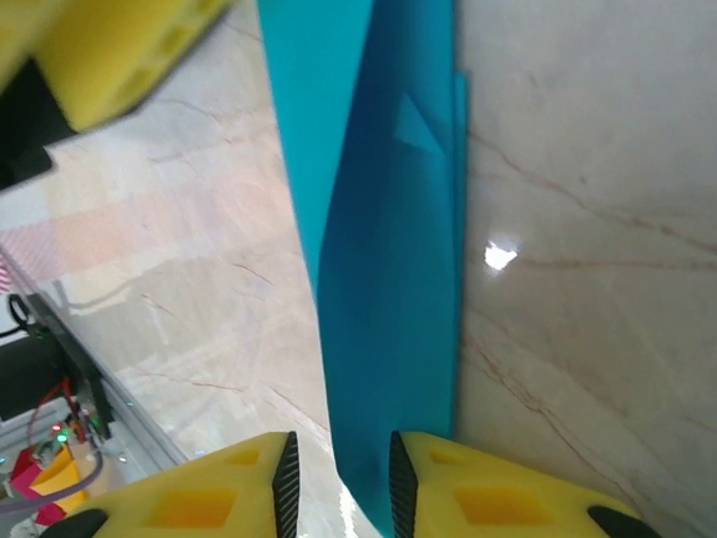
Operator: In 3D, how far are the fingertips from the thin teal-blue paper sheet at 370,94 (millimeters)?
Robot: approximately 65 mm
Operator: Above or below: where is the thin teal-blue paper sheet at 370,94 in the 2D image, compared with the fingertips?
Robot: above
